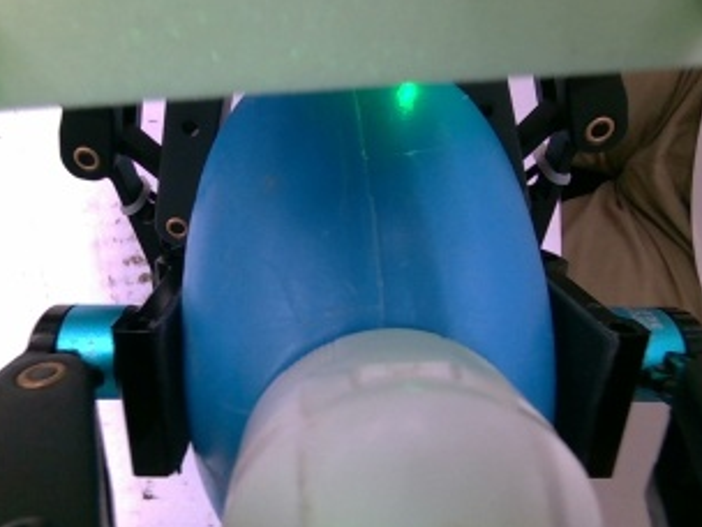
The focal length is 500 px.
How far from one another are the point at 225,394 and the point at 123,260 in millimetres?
232

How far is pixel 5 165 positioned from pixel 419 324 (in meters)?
0.288

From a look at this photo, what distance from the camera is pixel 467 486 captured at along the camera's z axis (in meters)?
0.051

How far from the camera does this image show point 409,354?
6.4 cm

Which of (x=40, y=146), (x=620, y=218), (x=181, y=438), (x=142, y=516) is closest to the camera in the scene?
(x=181, y=438)

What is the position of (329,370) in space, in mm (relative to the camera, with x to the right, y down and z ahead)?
(-3, 14, 63)

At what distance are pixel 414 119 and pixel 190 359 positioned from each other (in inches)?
2.04

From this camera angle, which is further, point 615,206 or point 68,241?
point 615,206

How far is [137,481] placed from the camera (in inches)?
11.58

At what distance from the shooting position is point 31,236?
0.271 metres

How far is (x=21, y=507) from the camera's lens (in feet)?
0.156

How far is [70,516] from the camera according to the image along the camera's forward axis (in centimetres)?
4.7

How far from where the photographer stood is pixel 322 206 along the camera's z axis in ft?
0.242

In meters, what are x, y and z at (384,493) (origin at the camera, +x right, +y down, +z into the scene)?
(0.003, 0.023, 0.049)

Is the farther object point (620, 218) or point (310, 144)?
point (620, 218)

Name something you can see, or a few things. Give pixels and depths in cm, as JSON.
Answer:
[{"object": "whitish cap", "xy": [400, 451], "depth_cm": 5.2}, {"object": "bottle", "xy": [366, 257], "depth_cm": 7.2}]

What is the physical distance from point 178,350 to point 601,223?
439mm

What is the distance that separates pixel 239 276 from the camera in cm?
7.4
